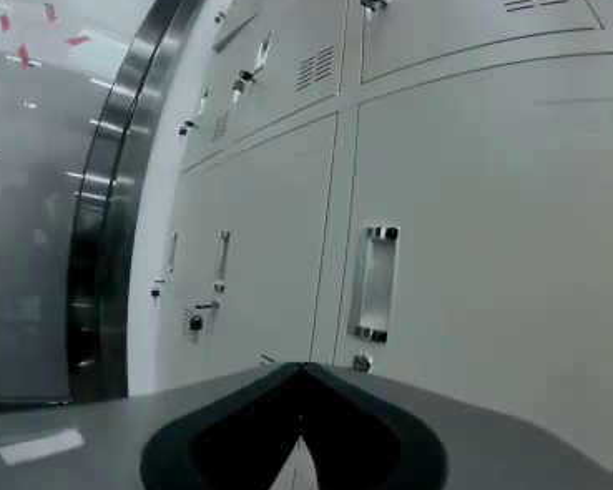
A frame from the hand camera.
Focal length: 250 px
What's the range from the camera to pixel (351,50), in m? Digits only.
0.284
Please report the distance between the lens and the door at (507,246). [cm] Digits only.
15.1
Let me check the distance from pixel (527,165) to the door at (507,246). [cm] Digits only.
6.3
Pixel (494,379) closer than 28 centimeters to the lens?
Yes.
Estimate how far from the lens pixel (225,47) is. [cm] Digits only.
64.1
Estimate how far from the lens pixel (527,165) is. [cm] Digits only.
14.5
